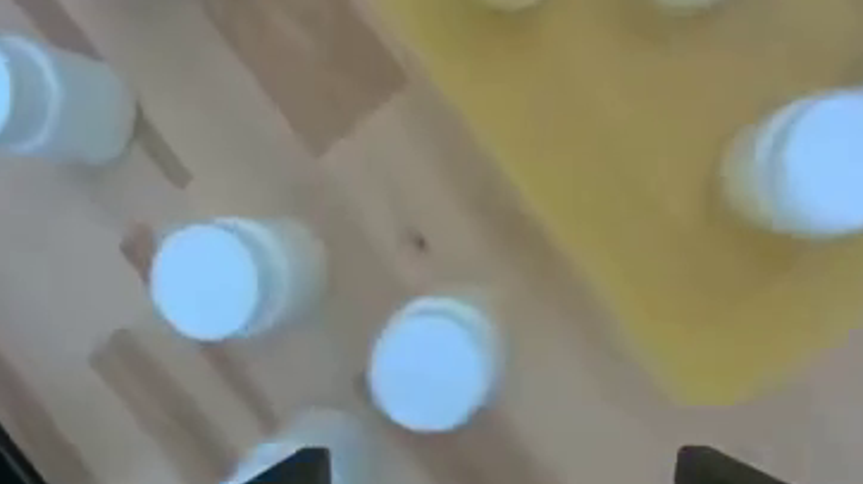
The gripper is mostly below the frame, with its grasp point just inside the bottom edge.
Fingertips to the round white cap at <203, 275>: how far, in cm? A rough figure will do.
16 centimetres
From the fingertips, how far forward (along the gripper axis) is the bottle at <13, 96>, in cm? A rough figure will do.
16 centimetres
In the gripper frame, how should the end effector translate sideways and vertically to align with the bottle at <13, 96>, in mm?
left: 142 millimetres, then up: 44 millimetres
